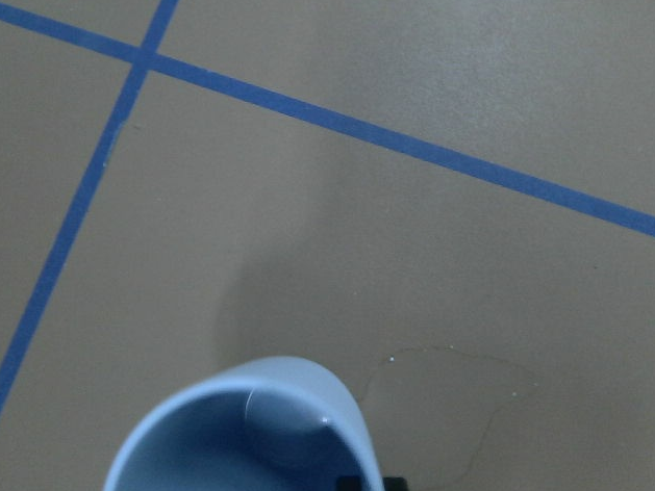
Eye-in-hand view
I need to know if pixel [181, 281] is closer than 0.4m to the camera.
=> yes
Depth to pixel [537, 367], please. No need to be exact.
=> approx. 0.24m
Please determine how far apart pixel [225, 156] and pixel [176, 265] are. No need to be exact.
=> approx. 0.06m
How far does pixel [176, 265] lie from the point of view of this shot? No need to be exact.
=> approx. 0.25m
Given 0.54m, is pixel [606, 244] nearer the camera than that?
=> yes
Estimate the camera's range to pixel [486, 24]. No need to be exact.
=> approx. 0.26m
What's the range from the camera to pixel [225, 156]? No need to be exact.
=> approx. 0.26m
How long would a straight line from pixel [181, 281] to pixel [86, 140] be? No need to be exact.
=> approx. 0.09m
